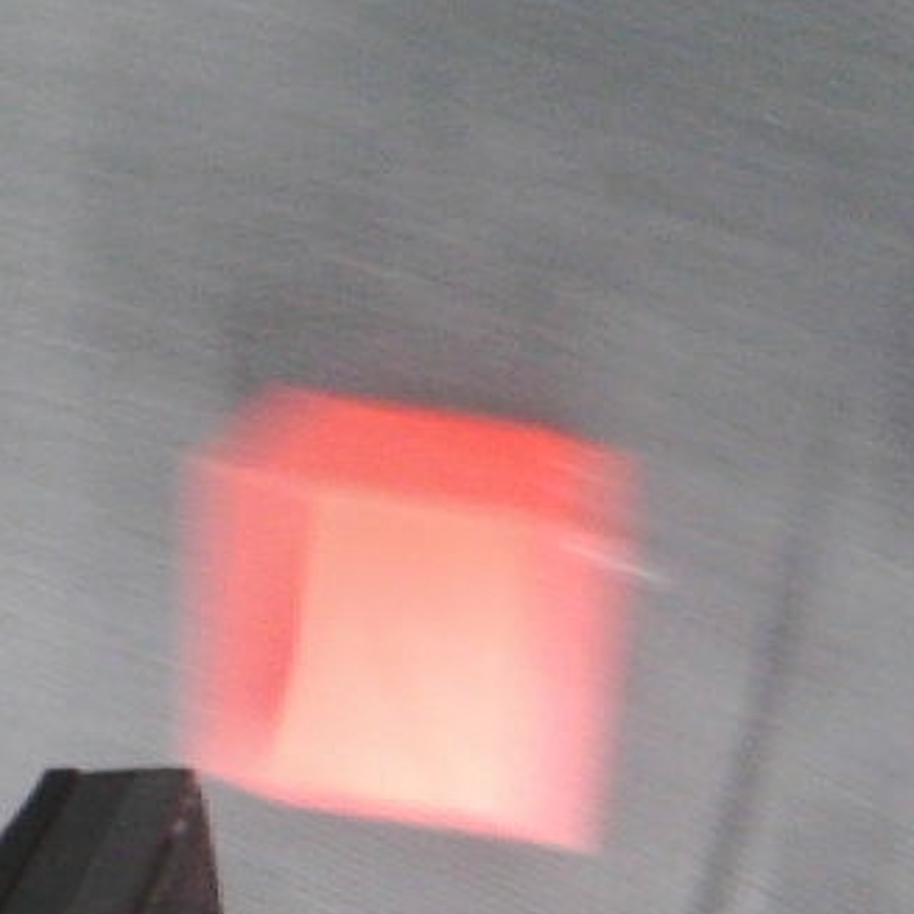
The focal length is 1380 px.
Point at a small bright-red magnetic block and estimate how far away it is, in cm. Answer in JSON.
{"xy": [406, 574], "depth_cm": 14.7}
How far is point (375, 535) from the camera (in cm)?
14.6
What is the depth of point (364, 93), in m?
0.147
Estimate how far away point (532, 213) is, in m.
0.150
